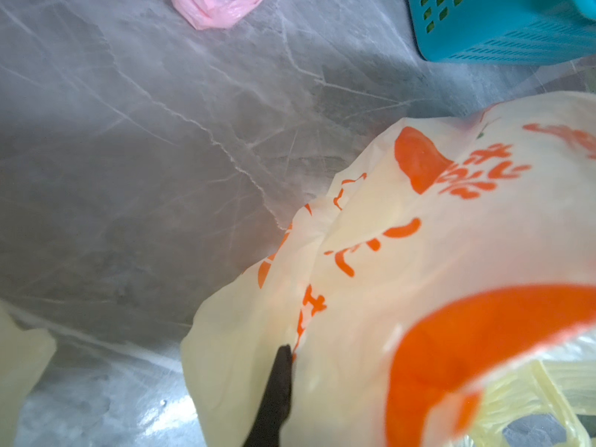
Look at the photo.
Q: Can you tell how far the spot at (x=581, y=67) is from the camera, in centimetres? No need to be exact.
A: 42 centimetres
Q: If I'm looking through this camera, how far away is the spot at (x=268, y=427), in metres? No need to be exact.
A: 0.06 metres
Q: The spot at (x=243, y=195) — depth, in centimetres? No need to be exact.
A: 15 centimetres
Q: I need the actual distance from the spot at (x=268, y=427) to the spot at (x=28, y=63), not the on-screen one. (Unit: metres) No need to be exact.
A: 0.17 metres
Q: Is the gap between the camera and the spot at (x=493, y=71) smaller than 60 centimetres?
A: yes
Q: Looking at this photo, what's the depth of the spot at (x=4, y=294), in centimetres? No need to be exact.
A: 10 centimetres
